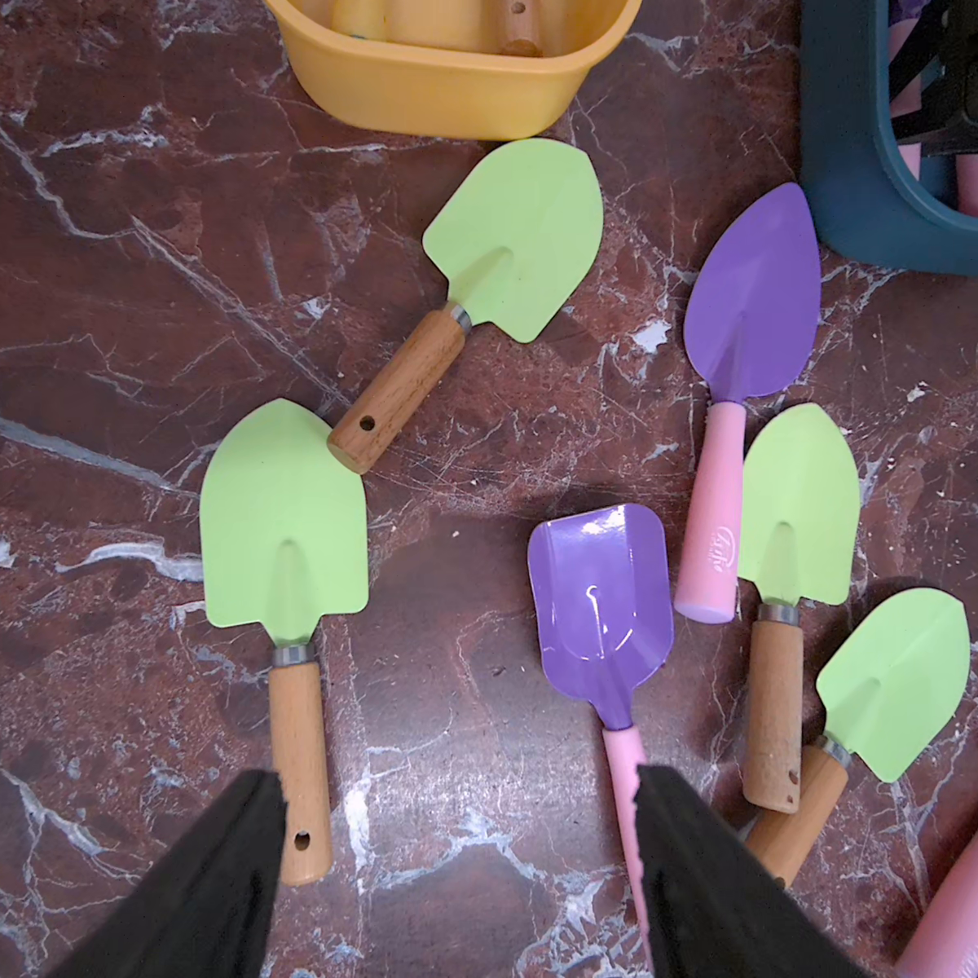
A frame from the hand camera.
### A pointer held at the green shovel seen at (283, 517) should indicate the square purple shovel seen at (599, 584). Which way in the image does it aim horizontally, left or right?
right

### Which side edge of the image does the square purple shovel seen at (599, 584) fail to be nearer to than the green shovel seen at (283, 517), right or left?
left

